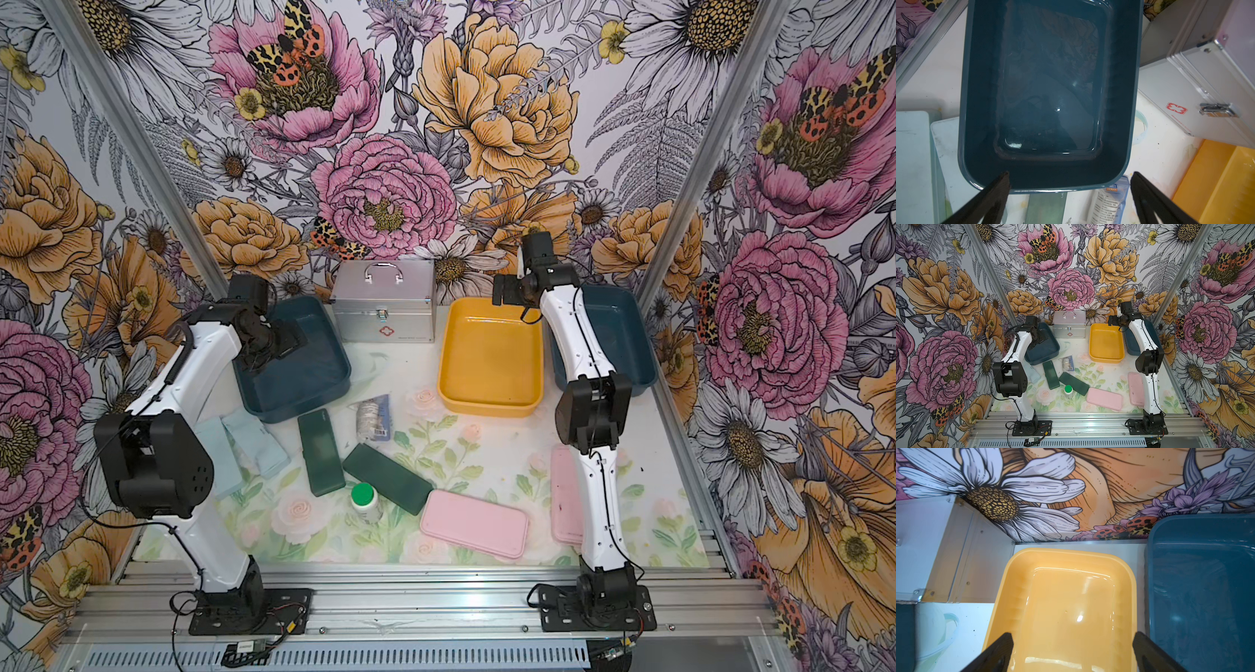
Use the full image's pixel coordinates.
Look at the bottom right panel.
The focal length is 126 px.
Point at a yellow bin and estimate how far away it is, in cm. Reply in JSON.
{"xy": [1066, 591], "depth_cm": 28.7}
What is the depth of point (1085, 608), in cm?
27.3
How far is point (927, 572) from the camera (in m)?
0.174
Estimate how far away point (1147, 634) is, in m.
0.208
